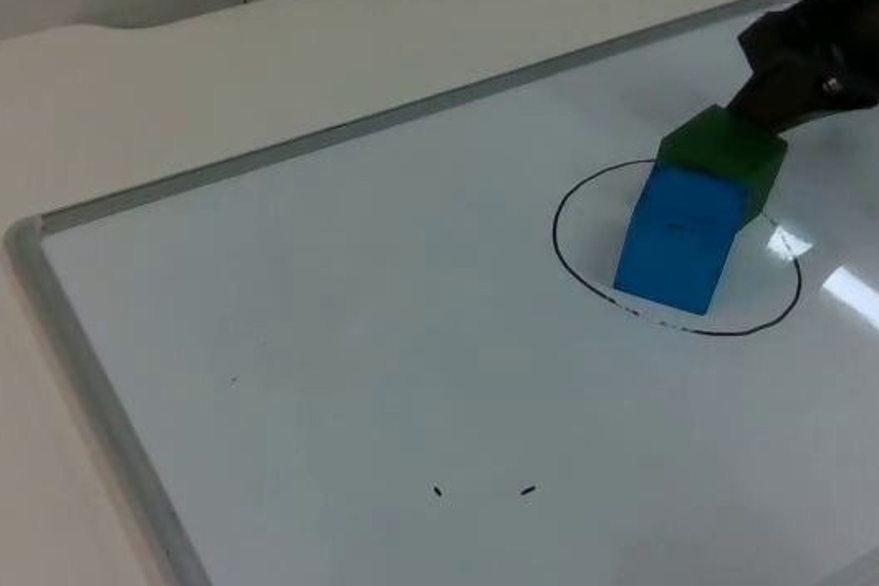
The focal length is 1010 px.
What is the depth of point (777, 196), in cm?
59.6
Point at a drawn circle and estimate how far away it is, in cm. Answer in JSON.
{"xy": [760, 287], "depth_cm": 54.5}
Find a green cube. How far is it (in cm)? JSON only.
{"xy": [720, 146], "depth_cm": 53.5}
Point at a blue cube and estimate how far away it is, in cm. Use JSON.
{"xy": [687, 220], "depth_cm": 49.7}
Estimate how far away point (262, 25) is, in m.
0.701
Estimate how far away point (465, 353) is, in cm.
50.7
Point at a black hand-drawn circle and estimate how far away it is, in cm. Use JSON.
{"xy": [772, 323], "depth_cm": 52.8}
